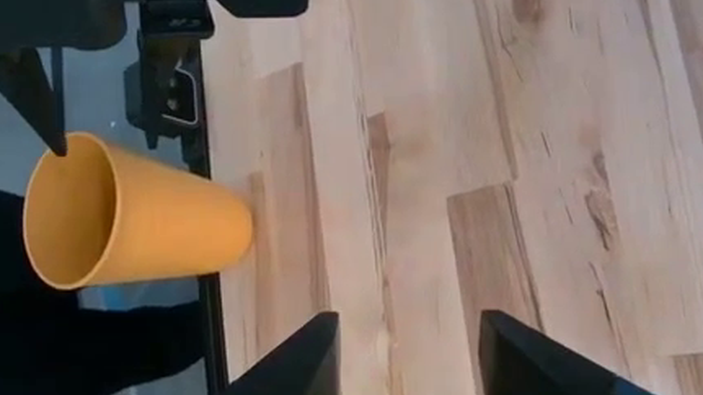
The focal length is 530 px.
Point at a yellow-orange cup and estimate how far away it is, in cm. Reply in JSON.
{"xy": [129, 222], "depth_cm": 27.5}
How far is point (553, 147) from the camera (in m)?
0.290
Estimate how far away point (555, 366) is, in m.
0.079
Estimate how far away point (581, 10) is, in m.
0.288
